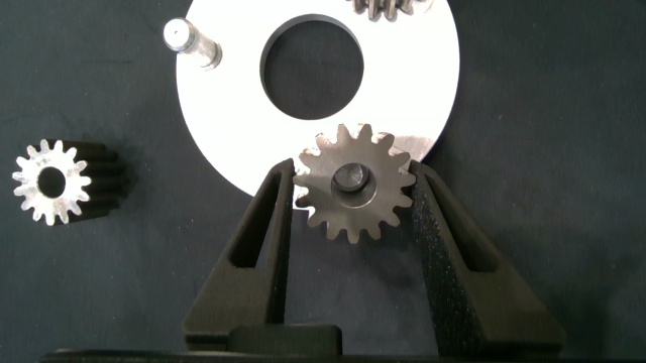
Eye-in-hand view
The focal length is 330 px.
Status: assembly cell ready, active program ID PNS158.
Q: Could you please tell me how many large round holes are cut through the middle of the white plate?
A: There is one large round hole in the middle of the white plate.
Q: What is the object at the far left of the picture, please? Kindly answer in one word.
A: Gear
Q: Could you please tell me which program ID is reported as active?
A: It is PNS158.
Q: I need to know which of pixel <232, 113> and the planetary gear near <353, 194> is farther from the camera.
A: pixel <232, 113>
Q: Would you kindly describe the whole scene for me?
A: A black two-fingered gripper holds a toothed metal part above a dark surface. Beyond it lies a white round plate with a large central hole and an upright metal pin, with another toothed part partly visible at the top edge. A further small toothed part stands by itself on the left.
